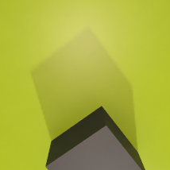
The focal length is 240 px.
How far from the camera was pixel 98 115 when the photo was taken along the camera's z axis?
165 millimetres

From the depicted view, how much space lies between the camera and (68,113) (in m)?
0.176

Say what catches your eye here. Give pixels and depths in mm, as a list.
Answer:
- block [95,162]: 152 mm

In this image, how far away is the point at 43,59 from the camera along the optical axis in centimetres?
16.5

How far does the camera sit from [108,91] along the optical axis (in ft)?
0.564

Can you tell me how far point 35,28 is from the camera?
15.8 cm

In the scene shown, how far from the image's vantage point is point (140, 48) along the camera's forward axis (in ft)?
0.537

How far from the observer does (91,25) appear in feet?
0.519

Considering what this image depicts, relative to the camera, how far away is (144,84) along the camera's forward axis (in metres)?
0.171
